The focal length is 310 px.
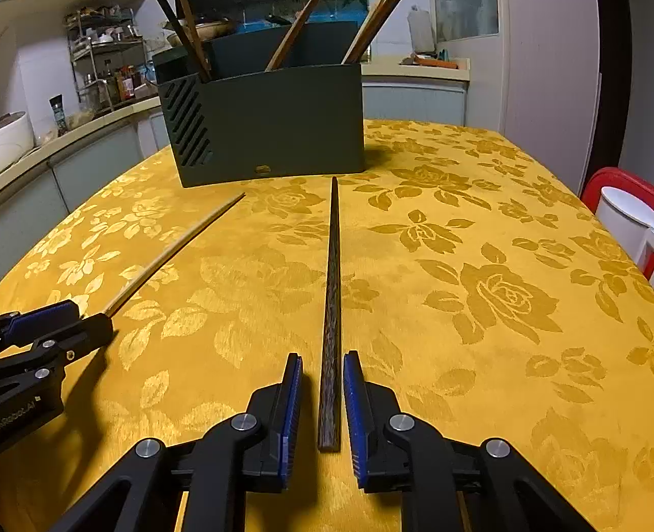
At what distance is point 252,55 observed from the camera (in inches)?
10.63

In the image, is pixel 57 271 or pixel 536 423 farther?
pixel 57 271

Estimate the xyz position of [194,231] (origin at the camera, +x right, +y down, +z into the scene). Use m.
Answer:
(-0.106, -0.029, 0.235)

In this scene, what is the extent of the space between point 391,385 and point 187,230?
0.655ft

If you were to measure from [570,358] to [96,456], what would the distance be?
0.753 ft

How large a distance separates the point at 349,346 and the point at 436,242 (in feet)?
0.338

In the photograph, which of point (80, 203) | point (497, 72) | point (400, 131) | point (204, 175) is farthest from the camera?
point (80, 203)

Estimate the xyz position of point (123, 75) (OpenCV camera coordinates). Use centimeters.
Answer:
(-96.1, -93.7, 105.3)

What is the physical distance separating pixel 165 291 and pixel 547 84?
882mm

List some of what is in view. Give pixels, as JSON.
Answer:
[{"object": "white rice cooker", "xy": [3, 140]}]

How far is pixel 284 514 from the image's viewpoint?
80 millimetres

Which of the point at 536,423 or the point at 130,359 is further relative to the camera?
the point at 130,359

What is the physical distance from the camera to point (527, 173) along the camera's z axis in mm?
313

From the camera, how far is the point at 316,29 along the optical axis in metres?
0.252

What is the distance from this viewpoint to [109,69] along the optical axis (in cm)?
97.2

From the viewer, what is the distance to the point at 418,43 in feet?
3.537

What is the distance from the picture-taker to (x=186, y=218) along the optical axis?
0.259 metres

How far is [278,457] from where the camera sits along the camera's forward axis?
0.063 m
